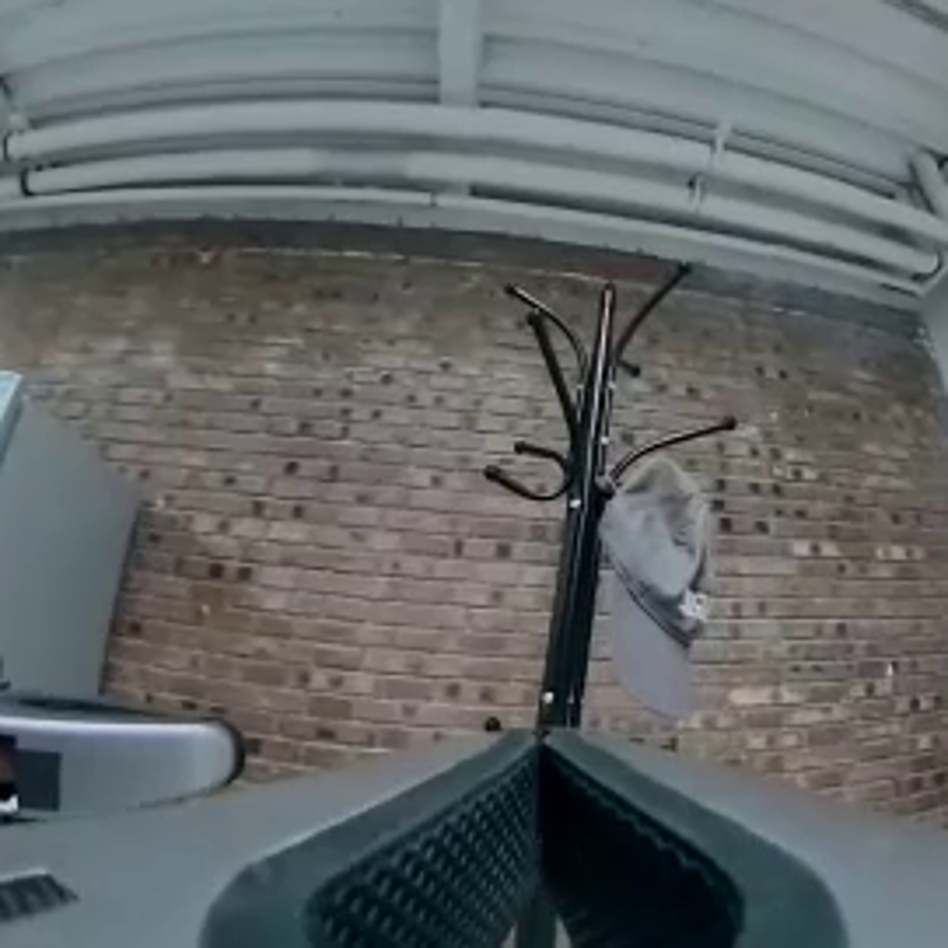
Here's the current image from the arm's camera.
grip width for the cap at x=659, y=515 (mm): 87
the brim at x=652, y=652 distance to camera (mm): 495
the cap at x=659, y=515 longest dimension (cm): 26.6
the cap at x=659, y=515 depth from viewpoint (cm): 55.8
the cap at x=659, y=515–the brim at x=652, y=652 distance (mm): 144
